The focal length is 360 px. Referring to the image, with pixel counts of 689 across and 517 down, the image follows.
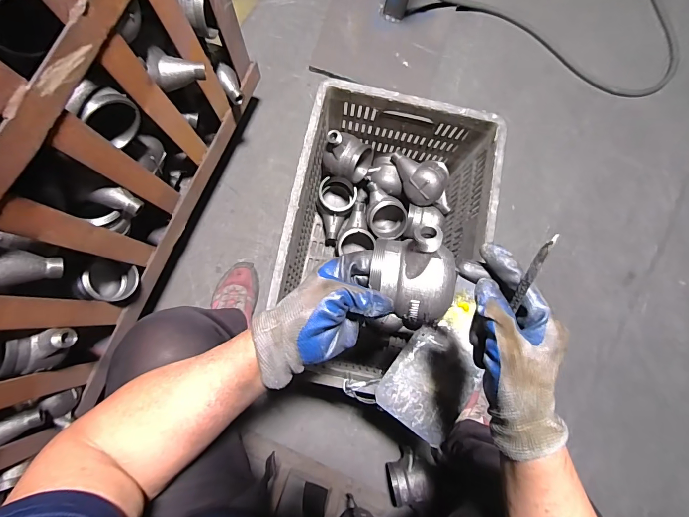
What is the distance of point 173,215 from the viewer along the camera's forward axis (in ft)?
2.212

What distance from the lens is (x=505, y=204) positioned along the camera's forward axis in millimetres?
865

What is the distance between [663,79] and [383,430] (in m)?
1.130

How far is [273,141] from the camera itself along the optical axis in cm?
87.0

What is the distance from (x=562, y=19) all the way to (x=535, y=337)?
3.425ft

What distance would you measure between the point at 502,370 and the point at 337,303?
0.145 m

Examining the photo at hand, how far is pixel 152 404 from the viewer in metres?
0.305

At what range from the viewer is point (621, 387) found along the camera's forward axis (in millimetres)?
803

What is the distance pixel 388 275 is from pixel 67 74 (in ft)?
1.232

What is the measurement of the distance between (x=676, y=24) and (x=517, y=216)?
696 millimetres

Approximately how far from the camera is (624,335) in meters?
0.828

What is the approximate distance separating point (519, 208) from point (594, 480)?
0.602 m

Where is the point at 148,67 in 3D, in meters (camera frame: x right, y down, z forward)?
(-0.260, -0.254, 0.483)

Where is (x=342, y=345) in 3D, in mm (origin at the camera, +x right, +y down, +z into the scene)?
(-2, 83, 347)

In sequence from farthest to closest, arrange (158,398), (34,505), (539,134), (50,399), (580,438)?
(539,134)
(580,438)
(50,399)
(158,398)
(34,505)

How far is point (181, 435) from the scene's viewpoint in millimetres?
302

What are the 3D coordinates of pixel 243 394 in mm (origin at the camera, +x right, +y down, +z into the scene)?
(-89, 121, 322)

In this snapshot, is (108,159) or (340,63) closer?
(108,159)

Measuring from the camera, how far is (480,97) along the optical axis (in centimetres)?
89.6

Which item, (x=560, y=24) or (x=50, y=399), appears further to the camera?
(x=560, y=24)

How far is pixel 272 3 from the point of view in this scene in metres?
0.902

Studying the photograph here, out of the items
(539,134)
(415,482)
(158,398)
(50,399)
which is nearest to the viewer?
(158,398)

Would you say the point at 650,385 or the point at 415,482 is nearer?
the point at 415,482
